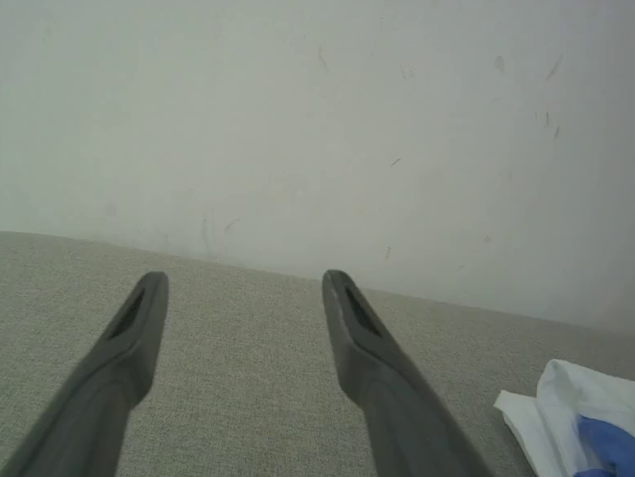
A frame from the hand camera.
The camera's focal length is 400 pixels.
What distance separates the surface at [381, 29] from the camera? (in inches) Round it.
18 inches
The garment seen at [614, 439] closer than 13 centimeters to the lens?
no
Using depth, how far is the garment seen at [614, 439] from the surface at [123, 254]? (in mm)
390 millimeters
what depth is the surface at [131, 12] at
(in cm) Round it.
42 centimeters
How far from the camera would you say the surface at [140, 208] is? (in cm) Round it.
53 centimeters
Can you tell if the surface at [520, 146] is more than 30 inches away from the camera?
no
